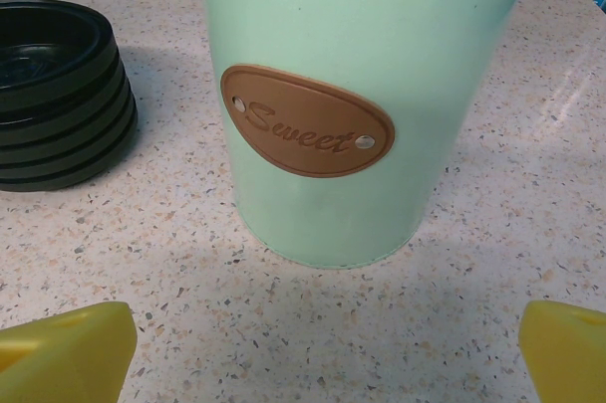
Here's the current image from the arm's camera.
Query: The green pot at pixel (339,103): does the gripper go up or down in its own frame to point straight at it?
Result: up
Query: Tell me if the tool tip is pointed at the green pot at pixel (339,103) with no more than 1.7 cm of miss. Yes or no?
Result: no
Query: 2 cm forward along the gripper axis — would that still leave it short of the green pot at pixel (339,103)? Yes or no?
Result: yes
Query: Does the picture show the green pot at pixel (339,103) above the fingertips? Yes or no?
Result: yes
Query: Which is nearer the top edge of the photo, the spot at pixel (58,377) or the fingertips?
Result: the fingertips
